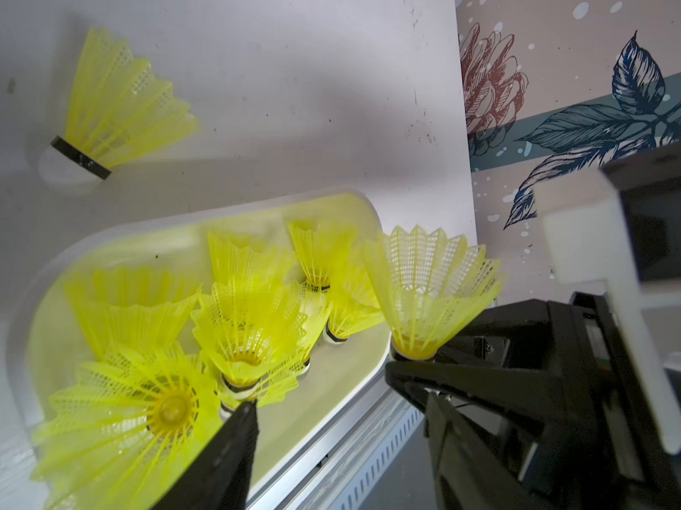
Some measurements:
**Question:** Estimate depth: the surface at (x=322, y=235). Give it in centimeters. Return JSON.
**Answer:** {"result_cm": 25.0}

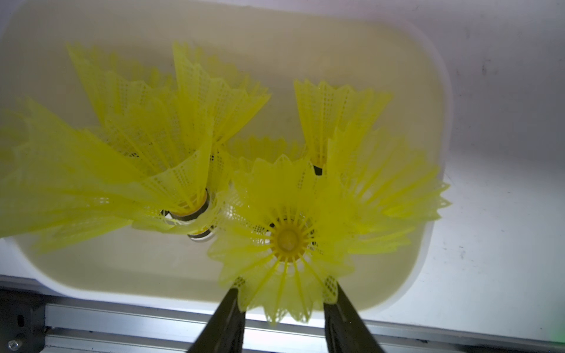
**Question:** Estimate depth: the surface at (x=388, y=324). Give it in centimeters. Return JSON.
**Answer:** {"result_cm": 19.4}

